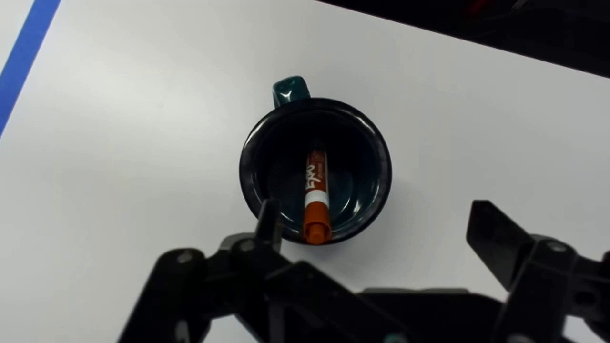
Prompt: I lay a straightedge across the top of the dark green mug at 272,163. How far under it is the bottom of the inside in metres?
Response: 0.083 m.

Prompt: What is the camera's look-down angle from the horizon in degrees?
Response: 80 degrees.

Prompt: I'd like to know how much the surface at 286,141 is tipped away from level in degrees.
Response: 83 degrees.

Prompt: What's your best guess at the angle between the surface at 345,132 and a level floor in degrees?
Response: 84 degrees.

